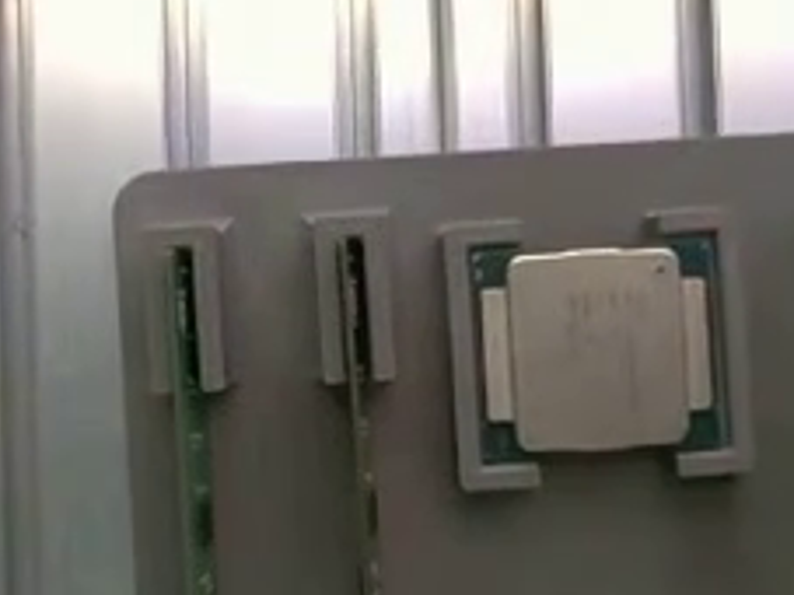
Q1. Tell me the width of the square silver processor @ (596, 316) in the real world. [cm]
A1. The square silver processor @ (596, 316): about 4 cm.

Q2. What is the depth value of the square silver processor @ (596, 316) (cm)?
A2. Estimated at 30 cm.

